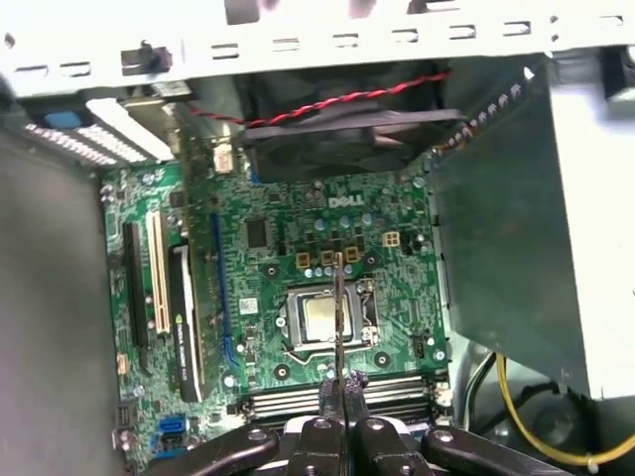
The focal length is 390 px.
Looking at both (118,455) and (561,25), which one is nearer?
(561,25)

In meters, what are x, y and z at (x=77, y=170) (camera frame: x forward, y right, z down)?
(0.269, -0.165, -0.051)

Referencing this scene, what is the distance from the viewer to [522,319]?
0.662 ft

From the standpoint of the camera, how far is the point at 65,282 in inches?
9.58

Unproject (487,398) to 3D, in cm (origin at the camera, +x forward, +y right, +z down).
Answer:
(30.6, 13.4, 12.1)

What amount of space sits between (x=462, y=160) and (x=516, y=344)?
0.12 metres

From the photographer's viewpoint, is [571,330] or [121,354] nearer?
[571,330]

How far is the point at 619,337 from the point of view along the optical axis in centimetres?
15.8

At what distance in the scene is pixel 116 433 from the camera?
0.27m

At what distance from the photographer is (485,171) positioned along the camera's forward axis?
224 mm

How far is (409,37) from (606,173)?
0.325 ft

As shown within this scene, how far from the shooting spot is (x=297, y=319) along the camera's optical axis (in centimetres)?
28.8

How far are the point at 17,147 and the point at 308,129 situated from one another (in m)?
0.17

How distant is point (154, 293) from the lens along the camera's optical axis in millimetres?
280

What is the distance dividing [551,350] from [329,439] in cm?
13.2

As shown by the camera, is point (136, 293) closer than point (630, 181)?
No

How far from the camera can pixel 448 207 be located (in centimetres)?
28.4

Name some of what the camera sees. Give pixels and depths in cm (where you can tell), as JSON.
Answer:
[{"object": "ram", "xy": [337, 308]}, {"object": "black memory slot rails", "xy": [388, 397], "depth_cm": 29.0}, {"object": "fan", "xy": [348, 129]}]
